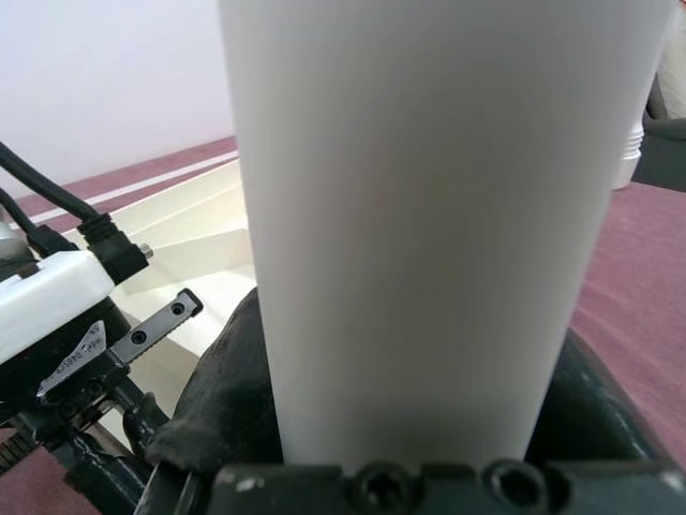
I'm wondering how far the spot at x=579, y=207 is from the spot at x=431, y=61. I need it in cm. around 2.8 centimetres
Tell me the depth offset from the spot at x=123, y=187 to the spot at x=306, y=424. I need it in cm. around -54.3 centimetres
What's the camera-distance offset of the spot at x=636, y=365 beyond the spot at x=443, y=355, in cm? around 18.7 centimetres
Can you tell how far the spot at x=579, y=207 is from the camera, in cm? around 5.6 centimetres
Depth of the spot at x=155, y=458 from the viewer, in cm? around 6.4 centimetres
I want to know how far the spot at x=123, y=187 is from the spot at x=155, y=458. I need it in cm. around 62.3 centimetres
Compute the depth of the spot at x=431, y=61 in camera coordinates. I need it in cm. around 4.6 centimetres
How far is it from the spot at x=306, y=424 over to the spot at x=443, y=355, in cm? around 2.2 centimetres
